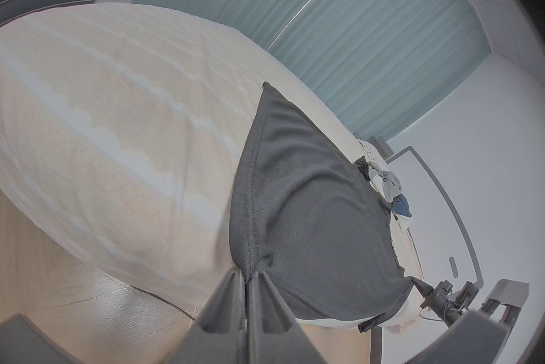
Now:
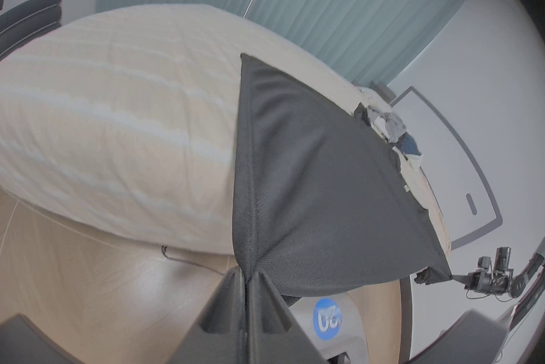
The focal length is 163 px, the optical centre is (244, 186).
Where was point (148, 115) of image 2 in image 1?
[136, 144]
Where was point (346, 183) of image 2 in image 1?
[347, 257]
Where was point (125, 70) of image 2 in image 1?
[128, 73]
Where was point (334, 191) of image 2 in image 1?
[336, 267]
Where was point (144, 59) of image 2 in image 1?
[154, 67]
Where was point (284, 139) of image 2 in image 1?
[295, 203]
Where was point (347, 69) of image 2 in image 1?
[351, 121]
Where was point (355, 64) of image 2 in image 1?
[360, 117]
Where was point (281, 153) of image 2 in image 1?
[290, 223]
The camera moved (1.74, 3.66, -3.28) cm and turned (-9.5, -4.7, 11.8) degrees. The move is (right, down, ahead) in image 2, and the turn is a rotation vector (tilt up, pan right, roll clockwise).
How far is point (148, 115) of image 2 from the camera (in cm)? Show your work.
Same point in image 1: (136, 144)
Lens distortion: too large to triangulate
Estimated depth ≈ 13.2 cm
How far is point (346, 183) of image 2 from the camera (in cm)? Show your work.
Same point in image 1: (347, 257)
Lens distortion: too large to triangulate
Estimated depth ≈ 21.6 cm
